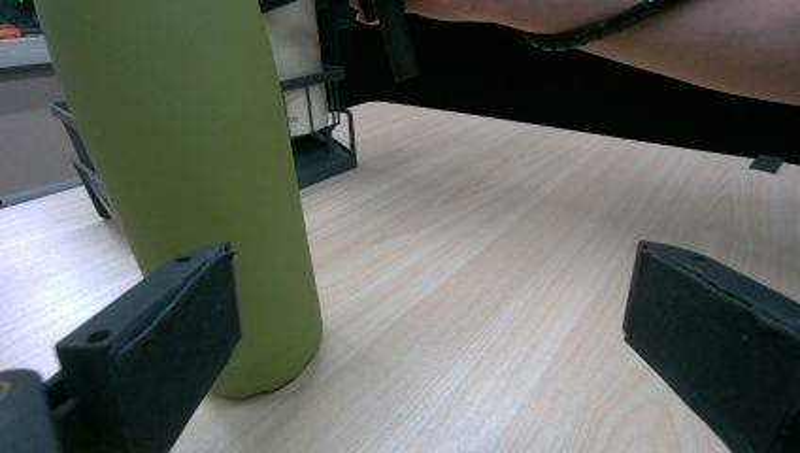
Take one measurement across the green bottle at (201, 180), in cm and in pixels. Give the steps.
True size ≈ 6.6 cm
Endpoints: (114, 207), (292, 154)
Size in the image = √((292 - 114)² + (207 - 154)²) = 186 px
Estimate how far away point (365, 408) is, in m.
0.183
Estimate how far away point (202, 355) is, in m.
0.079
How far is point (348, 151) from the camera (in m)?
0.444
